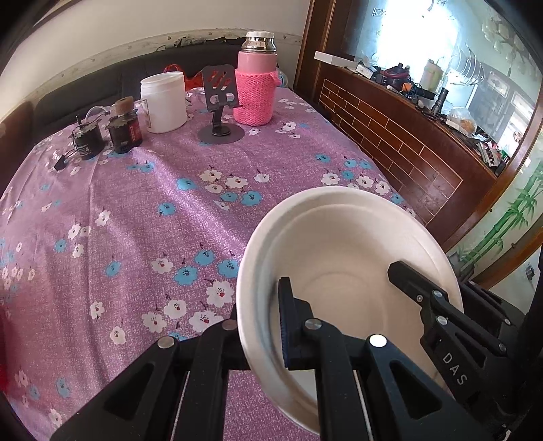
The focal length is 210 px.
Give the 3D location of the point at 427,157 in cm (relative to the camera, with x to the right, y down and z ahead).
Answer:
(61.2, -27.8, 61.5)

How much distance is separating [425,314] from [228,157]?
29.2cm

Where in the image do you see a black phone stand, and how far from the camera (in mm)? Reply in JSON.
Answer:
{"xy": [220, 112], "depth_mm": 316}

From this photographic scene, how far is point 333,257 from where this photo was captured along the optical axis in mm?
145

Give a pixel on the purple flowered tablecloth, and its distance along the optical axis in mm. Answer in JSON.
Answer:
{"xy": [129, 221], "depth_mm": 201}

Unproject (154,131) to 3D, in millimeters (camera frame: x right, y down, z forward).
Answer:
(-217, -182, 315)

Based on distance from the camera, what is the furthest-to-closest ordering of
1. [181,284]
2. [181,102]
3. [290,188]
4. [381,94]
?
[381,94] → [181,102] → [290,188] → [181,284]

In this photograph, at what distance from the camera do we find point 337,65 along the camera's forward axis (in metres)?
0.85

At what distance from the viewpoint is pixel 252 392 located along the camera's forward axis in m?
0.12

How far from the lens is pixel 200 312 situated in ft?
0.53

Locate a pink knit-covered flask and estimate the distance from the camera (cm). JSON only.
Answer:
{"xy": [255, 85], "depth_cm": 29.2}

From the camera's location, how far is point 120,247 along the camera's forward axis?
0.18 meters

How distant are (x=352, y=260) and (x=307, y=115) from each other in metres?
0.38

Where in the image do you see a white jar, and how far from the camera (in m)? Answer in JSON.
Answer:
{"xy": [165, 102], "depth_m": 0.278}

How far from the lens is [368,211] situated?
5.33 inches

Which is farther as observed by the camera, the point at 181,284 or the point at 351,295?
the point at 181,284

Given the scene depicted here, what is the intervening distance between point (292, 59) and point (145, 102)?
1.63m

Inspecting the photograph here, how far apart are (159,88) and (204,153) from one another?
0.15 m

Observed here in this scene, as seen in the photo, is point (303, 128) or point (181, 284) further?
point (303, 128)

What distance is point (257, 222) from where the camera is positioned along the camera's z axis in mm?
228

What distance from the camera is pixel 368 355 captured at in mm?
61
